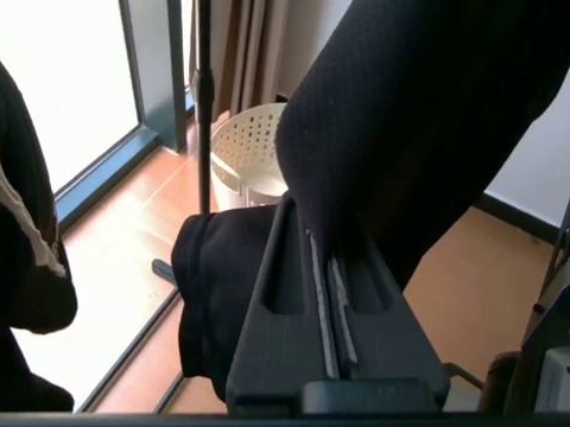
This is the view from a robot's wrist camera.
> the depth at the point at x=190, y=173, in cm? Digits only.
149.9
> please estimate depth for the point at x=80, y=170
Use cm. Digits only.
135.0
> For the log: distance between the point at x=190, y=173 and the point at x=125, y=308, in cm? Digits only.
57.4
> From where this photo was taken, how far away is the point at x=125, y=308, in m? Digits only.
1.155
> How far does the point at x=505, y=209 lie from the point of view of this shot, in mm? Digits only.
1545
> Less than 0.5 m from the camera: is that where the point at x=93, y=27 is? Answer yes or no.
No.
